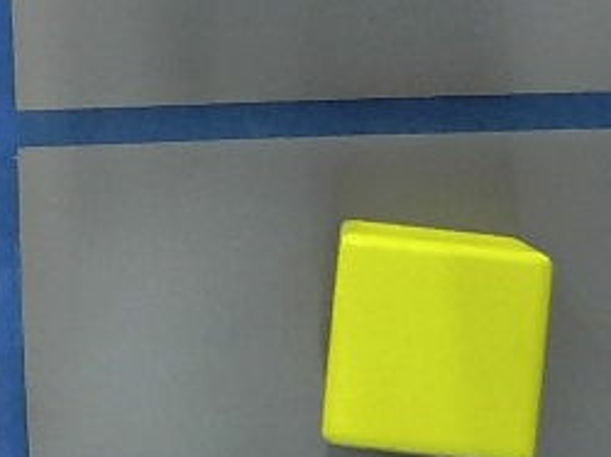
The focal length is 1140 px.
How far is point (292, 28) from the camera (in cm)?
32.4
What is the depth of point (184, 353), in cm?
32.6
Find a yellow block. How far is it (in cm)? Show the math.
Location: (441, 311)
Edges: (426, 452), (449, 231)
Apparent size = √((449 − 426)² + (452 − 231)²) = 222 px
Physical size ≈ 5.4 cm
Depth = focal length × physical size ÷ apparent size = 1140 × 5.4 ÷ 222 = 27.7 cm
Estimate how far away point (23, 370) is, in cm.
32.5
